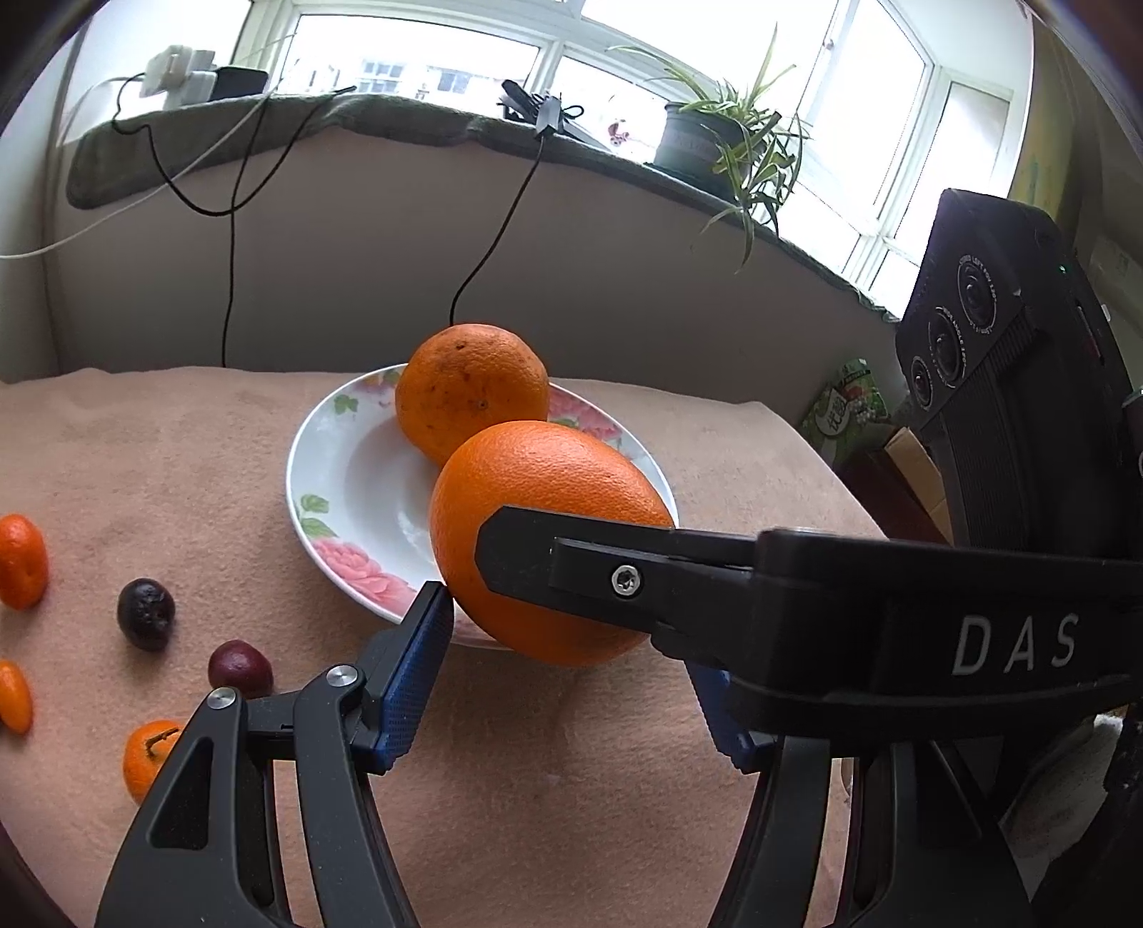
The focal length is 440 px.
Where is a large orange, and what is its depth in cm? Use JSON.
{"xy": [470, 378], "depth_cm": 18.4}
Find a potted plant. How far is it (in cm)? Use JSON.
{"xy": [724, 143], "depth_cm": 30.4}
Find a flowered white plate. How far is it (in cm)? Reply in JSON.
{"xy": [358, 487], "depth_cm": 18.0}
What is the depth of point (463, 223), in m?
0.342
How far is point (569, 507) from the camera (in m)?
0.105
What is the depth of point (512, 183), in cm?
33.3
